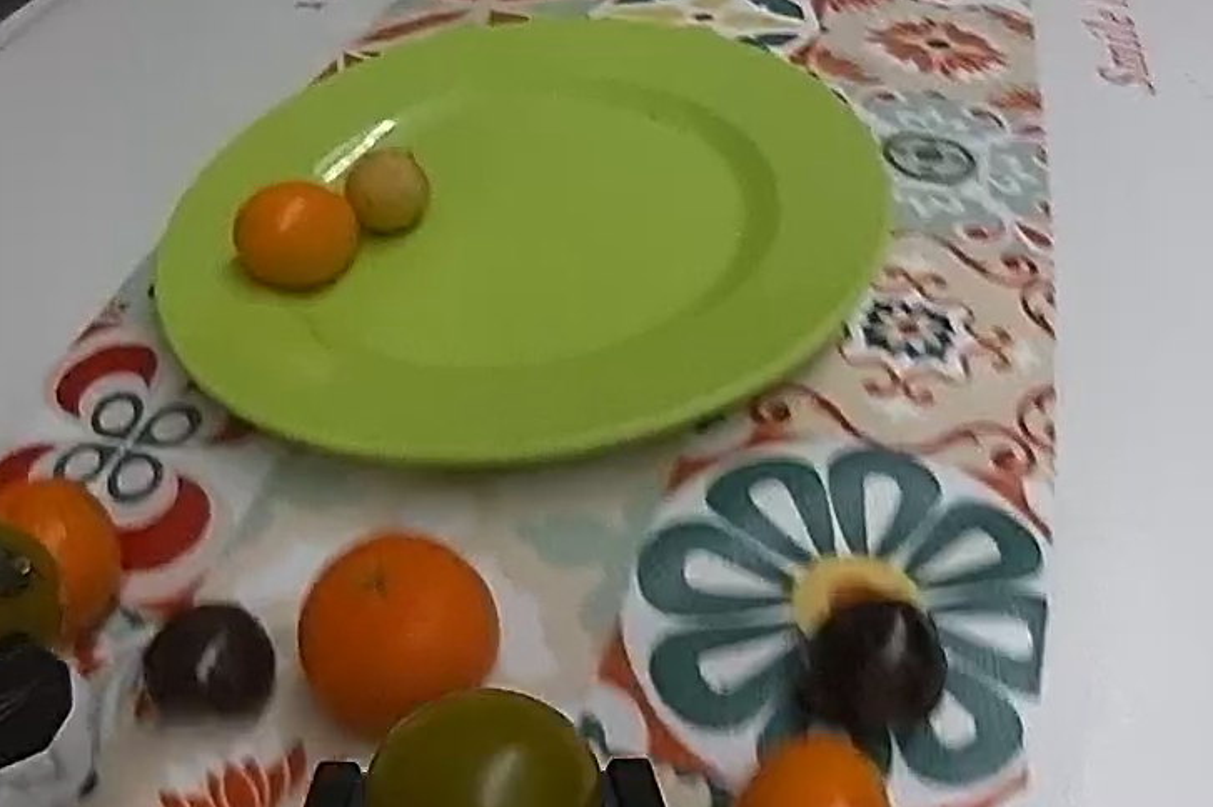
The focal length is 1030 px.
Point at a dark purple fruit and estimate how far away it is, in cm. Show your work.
Position in the image: (212, 657)
Opposite edges: (207, 713), (211, 603)
Size in pixels = √((211 - 207)² + (713 - 603)²) = 110 px
True size ≈ 2.3 cm
Depth = focal length · true size / size in pixels = 1030 · 2.3 / 110 = 21.5 cm
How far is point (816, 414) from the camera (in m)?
0.246
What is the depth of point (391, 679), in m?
0.192
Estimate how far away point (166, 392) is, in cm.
29.1
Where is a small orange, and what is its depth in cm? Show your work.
Position in the image: (397, 619)
Opposite edges: (304, 673), (483, 580)
Size in pixels = √((483 - 304)² + (673 - 580)²) = 202 px
True size ≈ 3.9 cm
Depth = focal length · true size / size in pixels = 1030 · 3.9 / 202 = 19.9 cm
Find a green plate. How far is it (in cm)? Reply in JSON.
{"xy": [656, 220], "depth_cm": 29.4}
